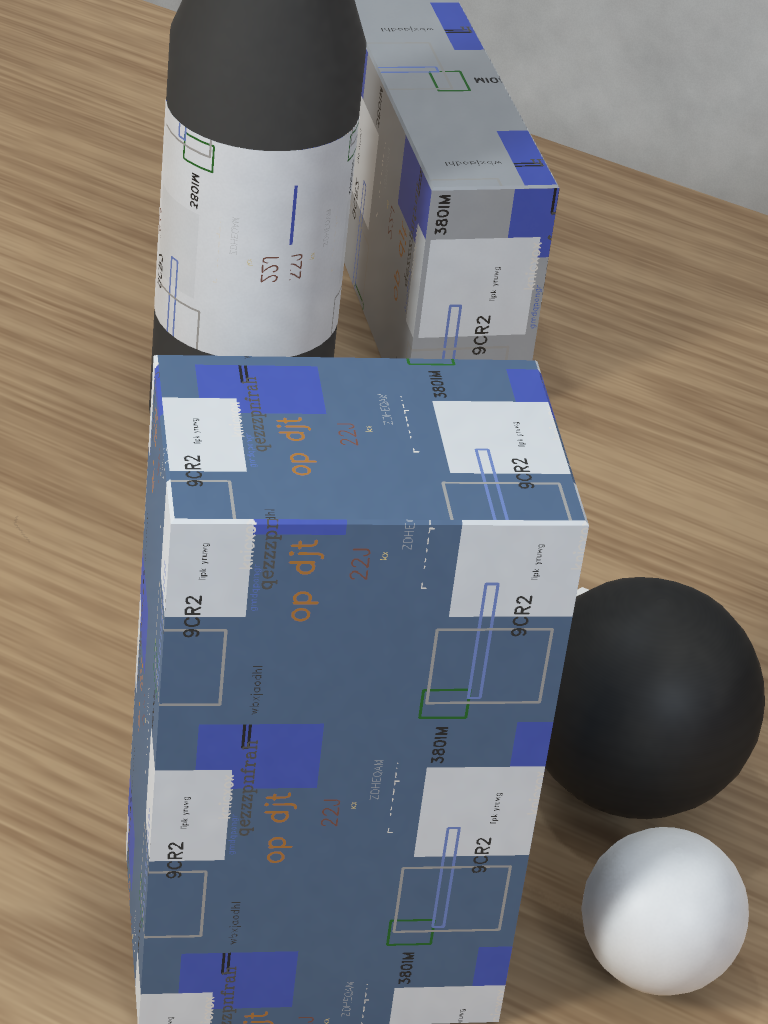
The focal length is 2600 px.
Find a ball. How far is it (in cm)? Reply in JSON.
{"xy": [654, 699], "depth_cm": 68.7}
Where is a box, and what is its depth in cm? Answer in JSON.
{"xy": [444, 193], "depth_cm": 83.1}
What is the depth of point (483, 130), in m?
0.865
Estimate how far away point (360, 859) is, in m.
0.621
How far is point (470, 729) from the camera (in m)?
0.600
